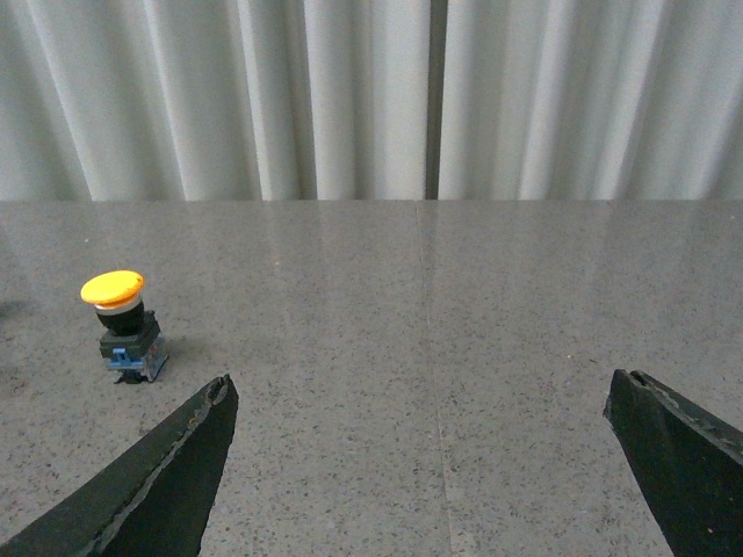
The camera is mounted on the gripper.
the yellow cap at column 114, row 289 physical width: 3.7 centimeters.
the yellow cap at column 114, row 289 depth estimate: 30.6 centimeters.
